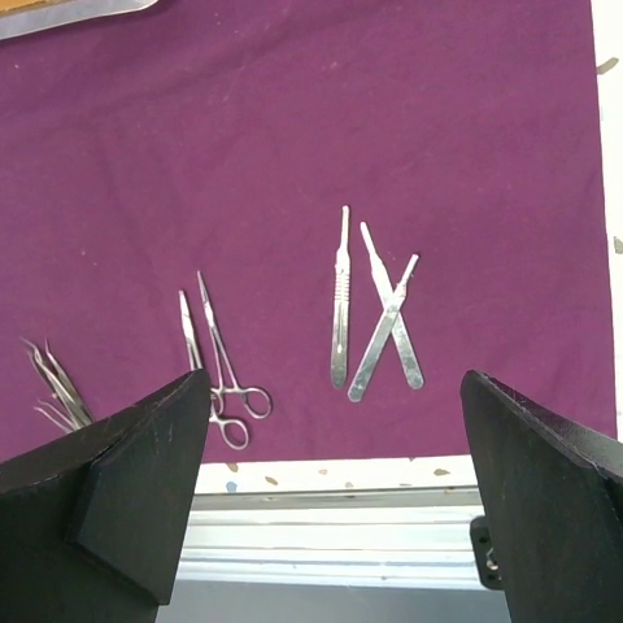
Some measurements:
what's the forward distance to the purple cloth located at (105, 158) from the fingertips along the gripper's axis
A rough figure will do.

Around 0.23 metres to go.

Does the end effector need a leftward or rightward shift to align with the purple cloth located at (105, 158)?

From what I can see, left.

